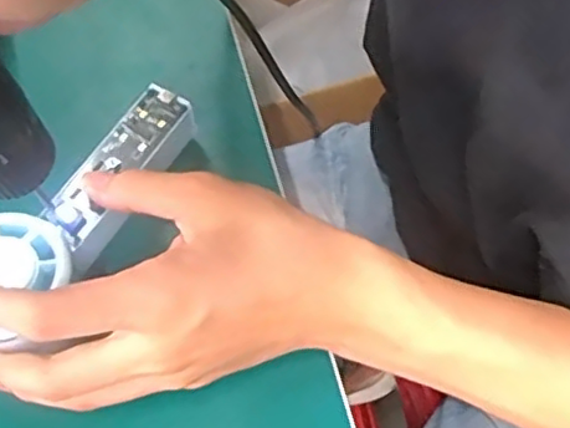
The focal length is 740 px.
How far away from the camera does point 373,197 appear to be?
54.9cm

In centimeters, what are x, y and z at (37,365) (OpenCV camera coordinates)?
(-10.1, 6.2, 30.2)

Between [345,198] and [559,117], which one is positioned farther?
[345,198]

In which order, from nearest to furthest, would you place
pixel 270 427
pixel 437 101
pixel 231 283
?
pixel 231 283 → pixel 270 427 → pixel 437 101

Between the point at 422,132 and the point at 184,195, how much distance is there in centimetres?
15.4

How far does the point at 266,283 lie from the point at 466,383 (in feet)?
0.310

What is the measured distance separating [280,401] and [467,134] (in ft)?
0.530

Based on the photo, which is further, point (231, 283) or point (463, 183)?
point (463, 183)

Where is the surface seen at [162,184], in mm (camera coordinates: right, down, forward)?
(-54, -13, 326)

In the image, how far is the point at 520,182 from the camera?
0.356 metres

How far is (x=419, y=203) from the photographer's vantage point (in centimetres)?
47.0

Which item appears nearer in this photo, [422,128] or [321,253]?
[321,253]

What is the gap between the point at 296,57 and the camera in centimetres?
117.1

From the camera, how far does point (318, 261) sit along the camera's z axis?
12.13 inches

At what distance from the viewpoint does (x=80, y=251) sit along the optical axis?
0.338m

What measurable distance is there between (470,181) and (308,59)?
0.824 m

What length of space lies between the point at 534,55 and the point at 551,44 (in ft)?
0.042

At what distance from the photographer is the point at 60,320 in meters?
0.272

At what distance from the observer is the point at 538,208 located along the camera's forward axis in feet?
1.149

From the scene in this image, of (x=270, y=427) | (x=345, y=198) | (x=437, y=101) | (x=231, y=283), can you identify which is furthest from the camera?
(x=345, y=198)

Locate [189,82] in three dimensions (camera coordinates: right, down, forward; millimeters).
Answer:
(-54, -73, 416)

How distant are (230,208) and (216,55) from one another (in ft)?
0.468

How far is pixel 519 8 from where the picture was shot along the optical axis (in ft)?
0.992
